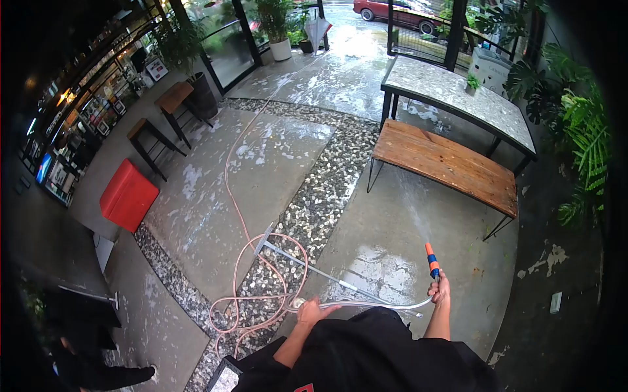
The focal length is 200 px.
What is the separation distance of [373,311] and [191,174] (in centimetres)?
229.0

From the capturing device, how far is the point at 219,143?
2.13 metres

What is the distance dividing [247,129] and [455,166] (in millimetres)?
2133

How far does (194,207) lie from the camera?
175.6 cm

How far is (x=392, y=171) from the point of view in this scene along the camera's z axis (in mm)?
1553

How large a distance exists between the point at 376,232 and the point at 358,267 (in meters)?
0.29

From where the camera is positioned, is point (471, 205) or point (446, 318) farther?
point (471, 205)

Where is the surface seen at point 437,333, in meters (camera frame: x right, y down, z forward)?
(0.296, 0.306, 0.336)

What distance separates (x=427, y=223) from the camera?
80.9 cm

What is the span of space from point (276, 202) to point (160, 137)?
6.553 feet

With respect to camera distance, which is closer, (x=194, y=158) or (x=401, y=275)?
(x=401, y=275)

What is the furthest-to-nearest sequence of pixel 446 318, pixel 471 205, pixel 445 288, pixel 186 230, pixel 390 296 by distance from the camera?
pixel 186 230, pixel 471 205, pixel 390 296, pixel 445 288, pixel 446 318

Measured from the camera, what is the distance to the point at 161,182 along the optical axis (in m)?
2.02

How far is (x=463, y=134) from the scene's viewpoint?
1832mm

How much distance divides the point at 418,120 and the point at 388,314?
2124 mm

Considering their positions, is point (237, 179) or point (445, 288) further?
point (237, 179)

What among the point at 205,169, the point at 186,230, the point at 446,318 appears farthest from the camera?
the point at 205,169

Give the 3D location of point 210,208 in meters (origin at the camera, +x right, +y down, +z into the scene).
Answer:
(-0.960, 0.038, 1.706)

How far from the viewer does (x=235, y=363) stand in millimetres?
484

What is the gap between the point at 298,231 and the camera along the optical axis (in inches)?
59.50

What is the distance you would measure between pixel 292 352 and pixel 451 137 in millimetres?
2493

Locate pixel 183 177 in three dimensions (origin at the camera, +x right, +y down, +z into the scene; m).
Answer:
(-1.531, -0.321, 2.001)

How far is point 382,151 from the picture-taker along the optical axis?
113.1 centimetres
